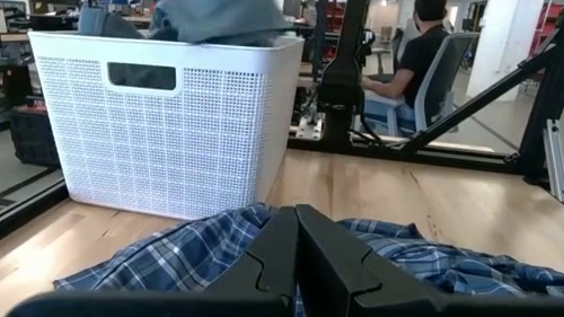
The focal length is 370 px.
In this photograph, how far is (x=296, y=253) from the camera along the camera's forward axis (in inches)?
3.02

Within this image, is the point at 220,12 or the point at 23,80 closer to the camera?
the point at 220,12

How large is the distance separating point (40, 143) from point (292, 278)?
274.6 cm

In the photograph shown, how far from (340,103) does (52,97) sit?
1.555 ft

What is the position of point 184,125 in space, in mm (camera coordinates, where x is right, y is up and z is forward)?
(-102, 34, 375)

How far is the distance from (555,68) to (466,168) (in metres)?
0.21

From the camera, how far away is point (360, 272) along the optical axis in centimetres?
6.7

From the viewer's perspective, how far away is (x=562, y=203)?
566 millimetres

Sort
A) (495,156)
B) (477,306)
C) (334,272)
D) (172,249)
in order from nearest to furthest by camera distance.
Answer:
(477,306)
(334,272)
(172,249)
(495,156)

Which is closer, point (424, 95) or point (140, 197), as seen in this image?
point (140, 197)

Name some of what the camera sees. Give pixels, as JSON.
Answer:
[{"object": "person", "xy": [424, 47]}]

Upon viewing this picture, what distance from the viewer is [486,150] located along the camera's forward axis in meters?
0.72

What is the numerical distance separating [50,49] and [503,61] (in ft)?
13.74

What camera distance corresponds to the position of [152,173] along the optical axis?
40.7 cm

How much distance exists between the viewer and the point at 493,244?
445 mm

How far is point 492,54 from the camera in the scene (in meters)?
3.73

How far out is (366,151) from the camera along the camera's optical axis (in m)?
0.69

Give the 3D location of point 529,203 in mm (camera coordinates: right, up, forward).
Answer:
(362, -66, 556)
